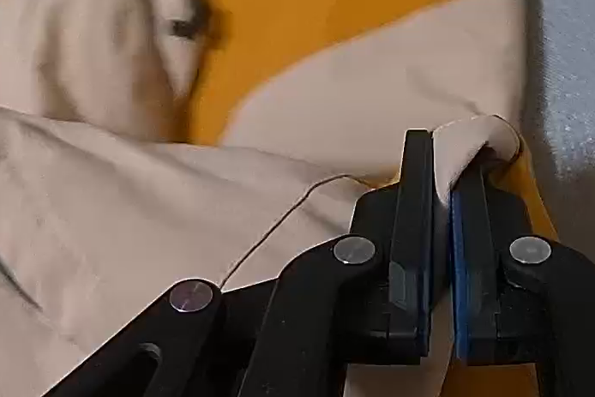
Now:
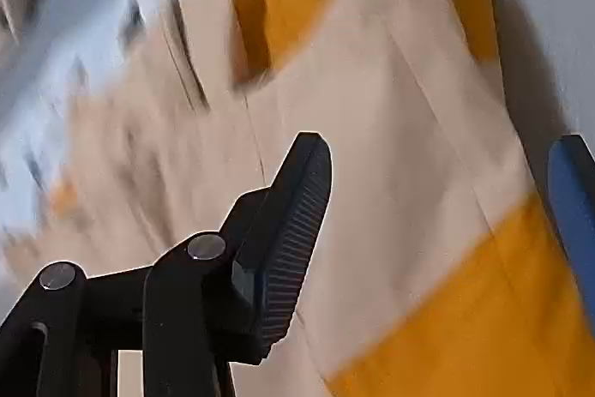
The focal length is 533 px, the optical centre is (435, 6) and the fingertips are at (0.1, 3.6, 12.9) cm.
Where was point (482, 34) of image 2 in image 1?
out of view
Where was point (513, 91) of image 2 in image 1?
[529, 22]
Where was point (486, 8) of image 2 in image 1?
out of view
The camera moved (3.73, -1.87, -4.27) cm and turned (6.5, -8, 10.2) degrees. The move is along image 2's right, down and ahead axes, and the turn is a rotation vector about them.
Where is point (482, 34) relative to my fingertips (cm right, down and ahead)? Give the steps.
Same point in image 1: out of view, so can't triangulate
Depth by eye: about 27.2 cm
Right of the camera = (x - centre x) * depth / focal length = (482 - 435) * 27.2 / 533 = 2.4 cm
Down from the camera = (y - centre y) * depth / focal length = (34 - 6) * 27.2 / 533 = 1.4 cm
From the fingertips = (right, down, depth) - fingertips = (2.4, 1.4, 27.2) - (0.1, 3.6, 12.9) = (2.3, -2.2, 14.3) cm
If I closed now, would that point be between the fingertips? no
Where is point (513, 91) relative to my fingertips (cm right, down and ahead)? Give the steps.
Same point in image 1: (529, 22)
Lens distortion: small
Corrected for the turn = (529, 22) rotated by (-6.5, 8, -10.2) degrees = (616, 60)
Disparity in x = 616 - 513 = 103 px
Pixels from centre = 616 - 435 = 181 px
Depth = (focal length * move right - pixels from centre * move ahead) / disparity = (533 * 3.73 - 181 * (-4.27)) / 103 = (1988.09 - (-772.87)) / 103 = 2760.96 / 103 = 26.8 cm
Right of the camera = (x - centre x) * depth / focal length = (513 - 435) * 26.8 / 533 = 3.9 cm
Down from the camera = (y - centre y) * depth / focal length = (91 - 6) * 26.8 / 533 = 4.3 cm
From the fingertips = (right, down, depth) - fingertips = (3.9, 4.3, 26.8) - (0.1, 3.6, 12.9) = (3.8, 0.7, 13.9) cm
If I closed now, would that point be between the fingertips? no
